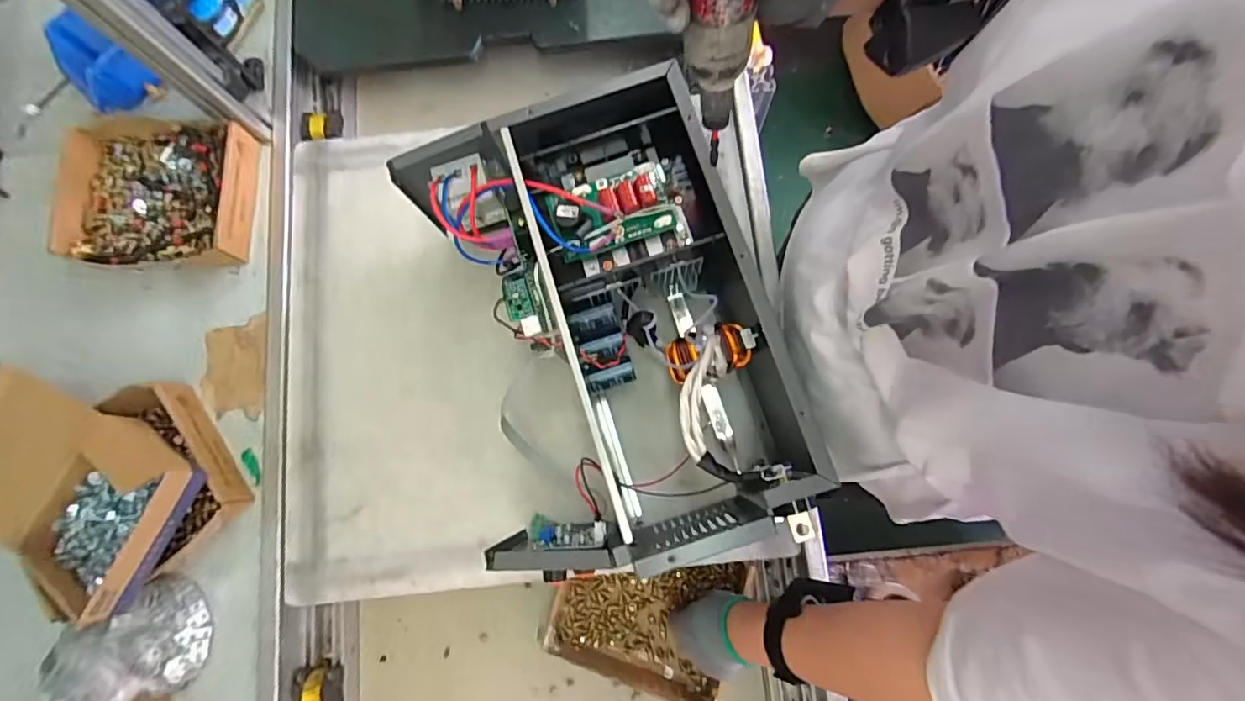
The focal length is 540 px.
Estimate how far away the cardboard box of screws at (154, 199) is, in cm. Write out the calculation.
Endpoints: (53, 190), (257, 190)
Real size ≈ 26.7 cm
Size in the image = 257 - 53 = 204 px
Distance = focal length · real size / size in the image = 540 · 26.7 / 204 = 70.7 cm
